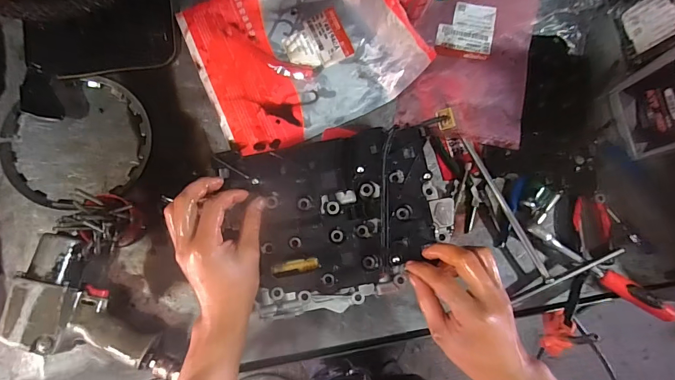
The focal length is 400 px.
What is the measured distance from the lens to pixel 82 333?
0.457 metres

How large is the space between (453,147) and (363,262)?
23.9 cm

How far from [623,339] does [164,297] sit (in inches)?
53.53

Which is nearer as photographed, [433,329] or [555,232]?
[433,329]

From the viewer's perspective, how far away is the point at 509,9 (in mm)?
617

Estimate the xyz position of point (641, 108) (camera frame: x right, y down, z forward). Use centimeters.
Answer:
(40.4, -10.8, 54.8)

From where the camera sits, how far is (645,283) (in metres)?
0.538

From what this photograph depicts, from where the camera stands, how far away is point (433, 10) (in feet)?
2.037

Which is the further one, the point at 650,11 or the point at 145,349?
the point at 650,11

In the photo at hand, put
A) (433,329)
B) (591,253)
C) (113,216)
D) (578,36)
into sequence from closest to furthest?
1. (433,329)
2. (113,216)
3. (591,253)
4. (578,36)

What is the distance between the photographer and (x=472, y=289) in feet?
1.221

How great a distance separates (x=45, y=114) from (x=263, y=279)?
390mm

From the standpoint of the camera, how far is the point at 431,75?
582 millimetres

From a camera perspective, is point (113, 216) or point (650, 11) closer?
point (113, 216)

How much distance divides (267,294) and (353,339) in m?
0.140

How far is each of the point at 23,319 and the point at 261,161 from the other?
12.65 inches

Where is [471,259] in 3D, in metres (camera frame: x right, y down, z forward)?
(0.125, 0.065, 0.378)

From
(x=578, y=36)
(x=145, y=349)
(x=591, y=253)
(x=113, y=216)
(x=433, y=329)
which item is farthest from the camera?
(x=578, y=36)

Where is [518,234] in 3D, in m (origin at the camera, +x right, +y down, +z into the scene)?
(0.237, 0.058, 0.532)

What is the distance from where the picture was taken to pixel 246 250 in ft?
1.290

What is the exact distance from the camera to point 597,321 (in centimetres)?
126.8

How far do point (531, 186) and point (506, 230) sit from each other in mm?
68

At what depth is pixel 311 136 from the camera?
22.24 inches
